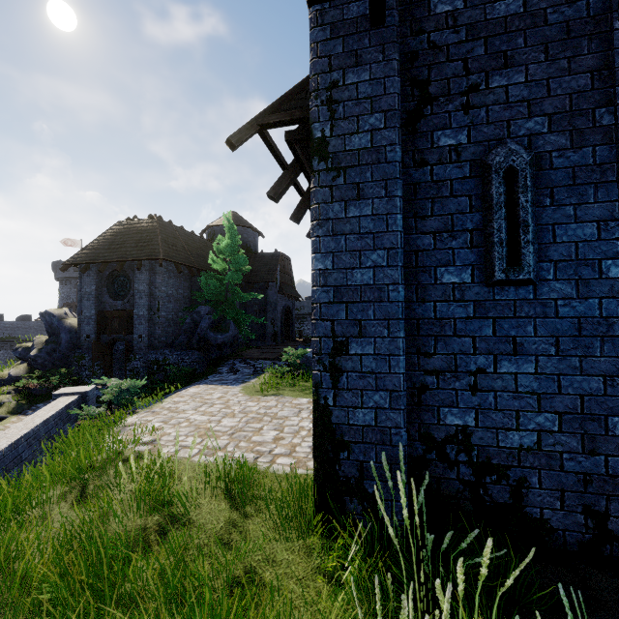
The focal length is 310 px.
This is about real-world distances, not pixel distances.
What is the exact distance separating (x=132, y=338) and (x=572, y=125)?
20.8m

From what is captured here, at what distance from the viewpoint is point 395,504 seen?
3.18m

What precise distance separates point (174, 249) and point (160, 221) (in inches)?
88.0

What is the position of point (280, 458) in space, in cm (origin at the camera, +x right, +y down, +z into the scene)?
(-47, 248, 514)

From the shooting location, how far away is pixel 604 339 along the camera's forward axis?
2.98 meters

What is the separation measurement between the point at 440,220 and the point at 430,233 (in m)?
0.17

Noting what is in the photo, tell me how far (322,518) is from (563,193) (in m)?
4.19

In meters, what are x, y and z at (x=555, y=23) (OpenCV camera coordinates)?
(2.52, -2.92, 3.16)

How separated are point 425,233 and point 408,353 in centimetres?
133

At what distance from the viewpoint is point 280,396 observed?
9492mm

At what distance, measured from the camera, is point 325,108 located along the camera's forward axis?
11.4 ft

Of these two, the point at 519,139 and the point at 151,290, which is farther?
the point at 151,290

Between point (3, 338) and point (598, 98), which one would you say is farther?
point (3, 338)

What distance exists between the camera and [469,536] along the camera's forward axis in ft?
7.56

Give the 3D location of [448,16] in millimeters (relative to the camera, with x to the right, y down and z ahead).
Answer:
(1528, -3222, 3408)

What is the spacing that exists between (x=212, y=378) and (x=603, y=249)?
1345 cm

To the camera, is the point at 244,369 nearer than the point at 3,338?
Yes

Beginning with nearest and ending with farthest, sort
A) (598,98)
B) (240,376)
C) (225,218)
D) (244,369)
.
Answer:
(598,98) < (240,376) < (244,369) < (225,218)

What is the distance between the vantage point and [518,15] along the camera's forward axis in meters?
3.24

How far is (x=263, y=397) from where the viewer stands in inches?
368

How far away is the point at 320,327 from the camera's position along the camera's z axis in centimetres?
342

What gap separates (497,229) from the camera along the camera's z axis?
10.4 ft

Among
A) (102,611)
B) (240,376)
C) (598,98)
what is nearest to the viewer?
(102,611)
